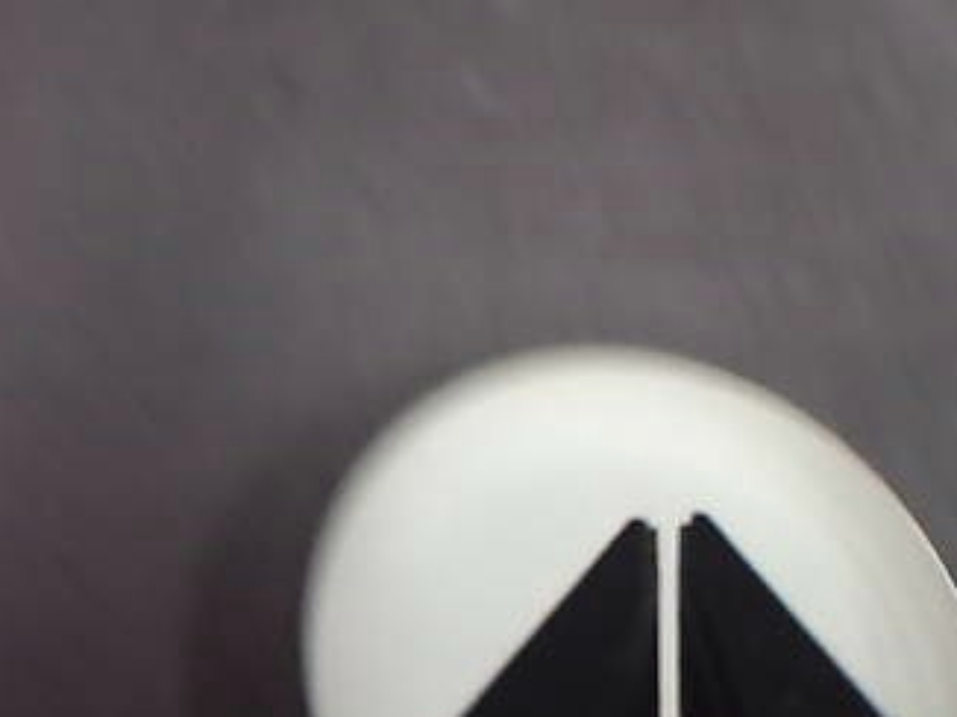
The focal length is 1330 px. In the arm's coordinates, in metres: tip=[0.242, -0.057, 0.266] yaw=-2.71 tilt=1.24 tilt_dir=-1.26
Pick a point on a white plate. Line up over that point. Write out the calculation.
White plate: pixel (503, 483)
Where the gripper would land: below the image
Offset right in the image ≈ 0.021 m
Offset up in the image ≈ 0.190 m
Image right, in the arm's axes = (cos(yaw), sin(yaw)) = (cos(-2.71), sin(-2.71)) = (-0.908, -0.418)
Image up, in the arm's axes = (-sin(yaw), cos(yaw)) = (0.418, -0.908)
Move = offset right × image right + offset up × image up = 0.021 × (-0.908, -0.418) + 0.190 × (0.418, -0.908) = (0.060, -0.181) m
New position = tip + move = (0.242, -0.057) + (0.060, -0.181) = (0.302, -0.238) m
Distance to move = √(0.060² + (-0.181)²) = 0.191 m
Lined up already (within 0.02 m)? 0.191 ≥ 0.02, so no
